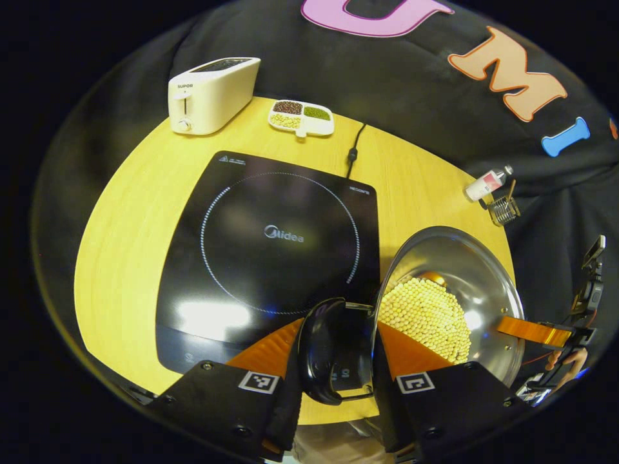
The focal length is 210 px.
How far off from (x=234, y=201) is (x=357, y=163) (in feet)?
0.927

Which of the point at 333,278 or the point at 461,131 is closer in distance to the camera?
the point at 333,278

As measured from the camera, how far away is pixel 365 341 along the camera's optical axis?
113mm

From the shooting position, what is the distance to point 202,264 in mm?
196

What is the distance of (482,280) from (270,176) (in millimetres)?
328

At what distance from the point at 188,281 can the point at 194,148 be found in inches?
10.69

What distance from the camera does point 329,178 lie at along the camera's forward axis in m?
0.297

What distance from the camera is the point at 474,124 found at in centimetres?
36.6

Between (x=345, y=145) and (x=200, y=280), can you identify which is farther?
(x=345, y=145)

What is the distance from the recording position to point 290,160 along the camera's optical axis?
356 mm

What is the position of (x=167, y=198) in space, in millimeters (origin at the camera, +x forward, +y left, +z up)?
(254, 216, 57)

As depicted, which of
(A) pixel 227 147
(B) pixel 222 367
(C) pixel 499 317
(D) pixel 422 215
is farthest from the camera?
(D) pixel 422 215

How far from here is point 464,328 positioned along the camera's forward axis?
7.45 inches

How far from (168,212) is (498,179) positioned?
76.4cm

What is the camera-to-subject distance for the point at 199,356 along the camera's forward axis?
5.88 inches

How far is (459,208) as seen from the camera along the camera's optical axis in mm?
460

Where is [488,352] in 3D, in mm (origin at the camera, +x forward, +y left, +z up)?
(150, -235, -191)

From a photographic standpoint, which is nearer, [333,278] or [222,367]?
[222,367]

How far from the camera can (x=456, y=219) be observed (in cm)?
43.4

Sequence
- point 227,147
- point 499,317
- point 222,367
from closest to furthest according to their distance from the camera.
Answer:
point 222,367 < point 499,317 < point 227,147

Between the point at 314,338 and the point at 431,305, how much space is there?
0.171m

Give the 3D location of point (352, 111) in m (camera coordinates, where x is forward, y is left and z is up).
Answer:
(0.450, -0.100, 0.365)

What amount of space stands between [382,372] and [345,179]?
291 mm
